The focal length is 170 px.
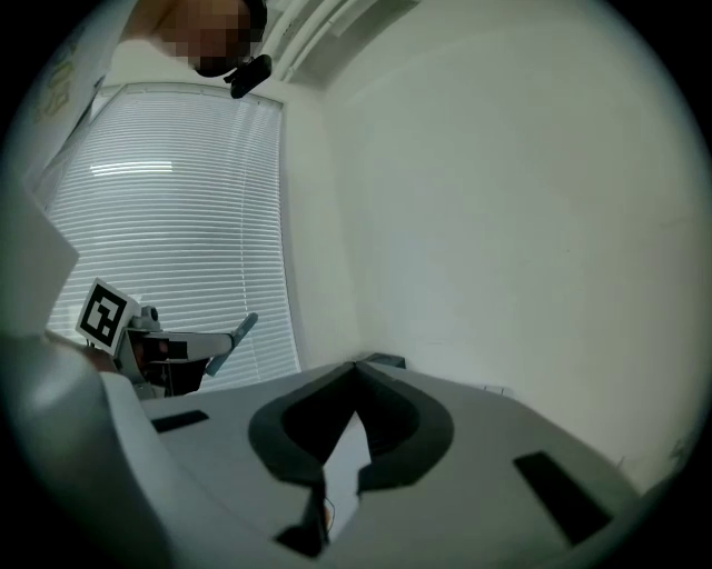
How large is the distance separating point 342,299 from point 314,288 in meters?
0.146

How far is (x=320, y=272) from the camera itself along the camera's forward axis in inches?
29.86

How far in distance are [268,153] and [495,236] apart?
3.605 feet

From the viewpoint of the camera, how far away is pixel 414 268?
0.571 m

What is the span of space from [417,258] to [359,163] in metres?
0.588

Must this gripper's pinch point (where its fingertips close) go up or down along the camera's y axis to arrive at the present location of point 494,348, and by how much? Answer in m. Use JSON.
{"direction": "down", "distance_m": 0.132}

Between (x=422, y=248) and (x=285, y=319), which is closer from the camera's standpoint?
(x=422, y=248)

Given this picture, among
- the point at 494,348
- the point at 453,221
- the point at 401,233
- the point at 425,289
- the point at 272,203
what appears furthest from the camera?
the point at 272,203

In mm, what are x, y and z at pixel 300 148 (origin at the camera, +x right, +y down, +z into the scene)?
(-348, -842, 857)

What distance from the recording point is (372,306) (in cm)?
73.1

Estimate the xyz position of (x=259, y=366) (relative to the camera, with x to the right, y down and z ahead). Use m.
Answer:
(-0.356, 0.306, 0.530)

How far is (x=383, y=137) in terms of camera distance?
0.628m

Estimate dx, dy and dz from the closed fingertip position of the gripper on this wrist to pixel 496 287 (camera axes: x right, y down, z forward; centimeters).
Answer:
(38.5, -4.1, 27.2)

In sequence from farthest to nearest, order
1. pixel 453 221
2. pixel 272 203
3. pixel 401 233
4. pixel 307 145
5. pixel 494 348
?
pixel 307 145 > pixel 272 203 > pixel 401 233 > pixel 453 221 > pixel 494 348

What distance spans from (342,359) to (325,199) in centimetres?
83.2

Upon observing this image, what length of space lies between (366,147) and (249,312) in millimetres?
921

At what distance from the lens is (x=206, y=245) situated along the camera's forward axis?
0.505 meters

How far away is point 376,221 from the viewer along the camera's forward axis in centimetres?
69.2

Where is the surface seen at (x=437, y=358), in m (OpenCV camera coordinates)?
(0.274, 0.257, 0.510)

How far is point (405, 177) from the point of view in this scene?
0.572 m

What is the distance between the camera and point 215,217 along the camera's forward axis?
0.538 m

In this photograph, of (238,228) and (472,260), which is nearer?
(472,260)

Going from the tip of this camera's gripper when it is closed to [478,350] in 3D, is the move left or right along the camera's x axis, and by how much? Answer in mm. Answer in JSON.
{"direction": "right", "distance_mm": 366}

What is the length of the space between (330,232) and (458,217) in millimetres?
597

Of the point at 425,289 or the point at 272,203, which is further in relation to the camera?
the point at 272,203

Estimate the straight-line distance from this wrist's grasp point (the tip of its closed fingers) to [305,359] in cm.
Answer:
60.8

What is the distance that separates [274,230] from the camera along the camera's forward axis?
67.8 cm
